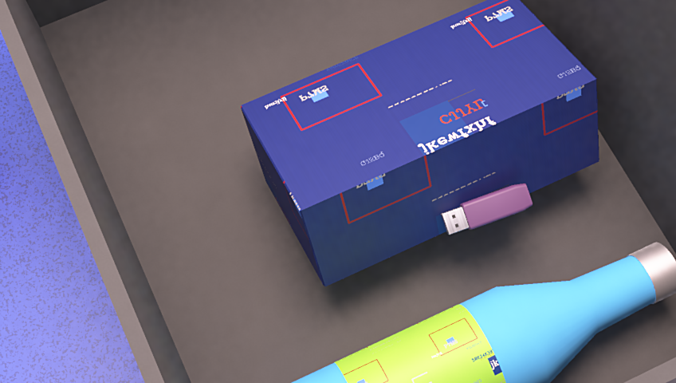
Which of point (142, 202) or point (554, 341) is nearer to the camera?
point (554, 341)

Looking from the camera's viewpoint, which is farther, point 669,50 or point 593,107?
point 593,107

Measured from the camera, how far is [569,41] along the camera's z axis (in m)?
0.69

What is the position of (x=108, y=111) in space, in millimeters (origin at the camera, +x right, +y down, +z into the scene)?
(-144, -50, 715)

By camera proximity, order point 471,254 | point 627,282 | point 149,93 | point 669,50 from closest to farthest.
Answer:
point 669,50
point 627,282
point 471,254
point 149,93

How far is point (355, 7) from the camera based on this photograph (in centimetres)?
73.9

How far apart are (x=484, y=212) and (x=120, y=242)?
198mm

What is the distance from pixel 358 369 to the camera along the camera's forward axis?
592 millimetres

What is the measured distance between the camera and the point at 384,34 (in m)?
0.73

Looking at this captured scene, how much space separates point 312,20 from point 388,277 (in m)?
0.18

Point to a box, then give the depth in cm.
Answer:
[422, 132], 60.6 cm

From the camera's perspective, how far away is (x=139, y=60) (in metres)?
0.73

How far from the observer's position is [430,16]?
0.73 m

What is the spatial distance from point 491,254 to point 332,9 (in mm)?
192

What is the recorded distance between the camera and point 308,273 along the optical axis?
67.1 centimetres

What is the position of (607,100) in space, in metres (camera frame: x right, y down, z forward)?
(0.158, -0.053, 0.670)

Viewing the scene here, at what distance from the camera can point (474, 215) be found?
62.4cm

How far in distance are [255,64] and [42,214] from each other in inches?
6.36
